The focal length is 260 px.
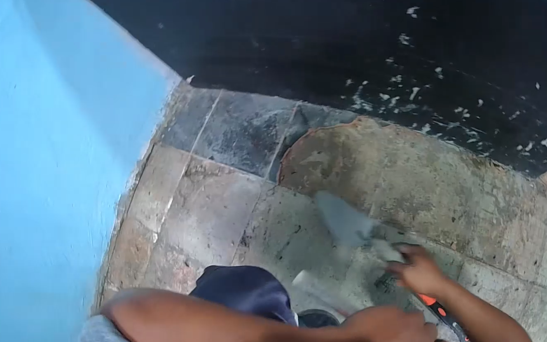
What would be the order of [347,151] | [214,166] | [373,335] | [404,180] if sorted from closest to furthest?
[373,335] → [404,180] → [347,151] → [214,166]

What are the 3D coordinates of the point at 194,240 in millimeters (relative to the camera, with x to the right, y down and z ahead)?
(-251, 217, 762)

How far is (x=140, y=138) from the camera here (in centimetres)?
88.5

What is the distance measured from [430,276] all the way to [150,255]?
2.829 ft

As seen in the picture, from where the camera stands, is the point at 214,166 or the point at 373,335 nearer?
the point at 373,335

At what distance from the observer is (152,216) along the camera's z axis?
0.850 m

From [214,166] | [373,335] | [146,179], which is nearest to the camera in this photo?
[373,335]

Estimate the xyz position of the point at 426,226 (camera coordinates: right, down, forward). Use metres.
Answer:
(0.401, 0.133, 0.567)

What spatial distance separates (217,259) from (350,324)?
1.997 ft

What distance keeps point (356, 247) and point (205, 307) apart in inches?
19.51

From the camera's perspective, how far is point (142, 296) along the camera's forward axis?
20.8 centimetres

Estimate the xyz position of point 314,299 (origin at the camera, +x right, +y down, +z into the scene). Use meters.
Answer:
(0.040, 0.120, 0.218)

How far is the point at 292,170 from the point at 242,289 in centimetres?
47.6

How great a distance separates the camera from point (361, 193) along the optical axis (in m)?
0.647

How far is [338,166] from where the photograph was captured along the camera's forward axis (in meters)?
0.687

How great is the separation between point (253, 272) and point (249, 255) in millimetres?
379

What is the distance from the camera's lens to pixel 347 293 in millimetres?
572

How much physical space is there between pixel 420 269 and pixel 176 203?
758mm

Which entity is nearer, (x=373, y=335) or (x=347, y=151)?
(x=373, y=335)

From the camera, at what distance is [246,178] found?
30.14 inches

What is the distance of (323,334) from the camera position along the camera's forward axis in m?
0.162

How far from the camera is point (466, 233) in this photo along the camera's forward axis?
521 mm

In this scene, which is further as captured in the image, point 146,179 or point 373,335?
point 146,179
